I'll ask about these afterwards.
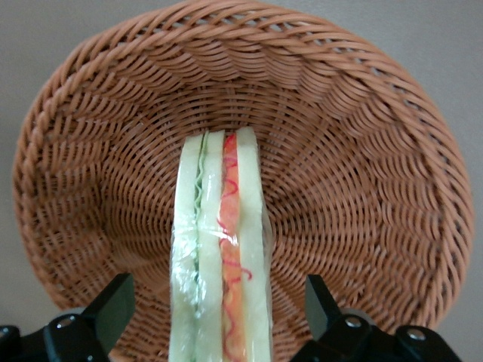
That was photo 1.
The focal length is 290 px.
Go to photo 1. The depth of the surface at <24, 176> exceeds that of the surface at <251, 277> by 3 centimetres.
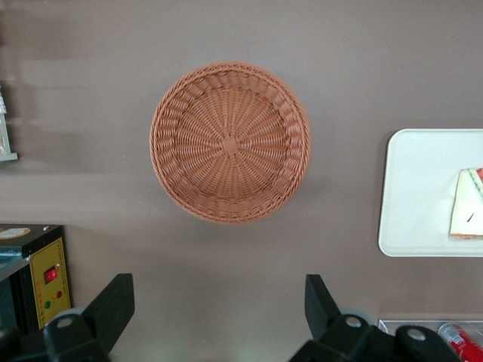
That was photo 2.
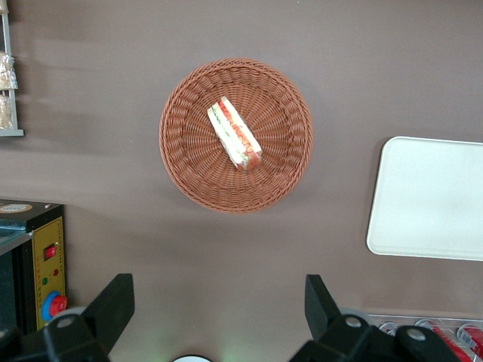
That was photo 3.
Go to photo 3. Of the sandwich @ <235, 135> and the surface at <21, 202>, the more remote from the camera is the surface at <21, 202>.
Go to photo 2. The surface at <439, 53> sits 54 centimetres from the camera.
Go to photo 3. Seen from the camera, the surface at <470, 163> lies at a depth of 63 centimetres.
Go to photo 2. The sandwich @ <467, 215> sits 60 centimetres from the camera.
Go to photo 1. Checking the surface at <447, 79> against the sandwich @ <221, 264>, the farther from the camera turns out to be the surface at <447, 79>.
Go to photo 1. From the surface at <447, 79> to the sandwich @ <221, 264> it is 18 centimetres.
